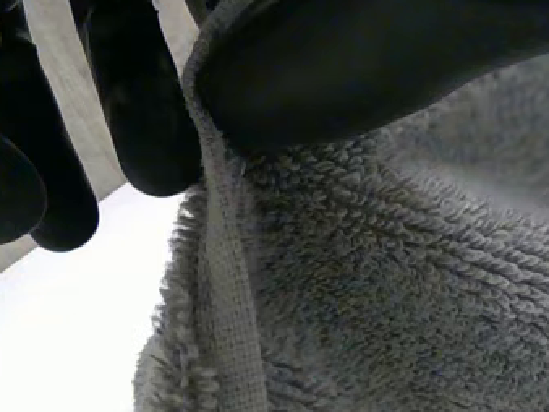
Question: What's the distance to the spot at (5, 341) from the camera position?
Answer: 433 mm.

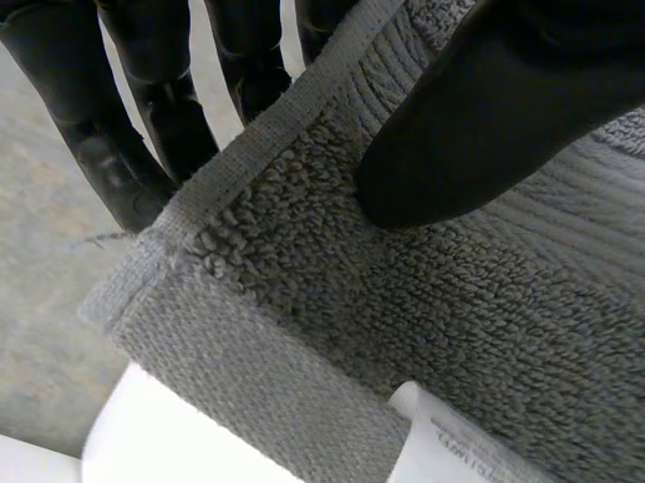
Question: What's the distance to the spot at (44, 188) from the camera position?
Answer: 549 mm.

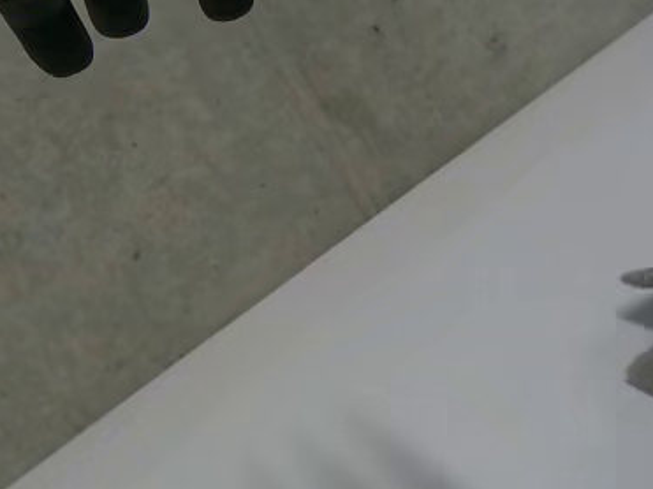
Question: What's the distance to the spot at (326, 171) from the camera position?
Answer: 667 mm.

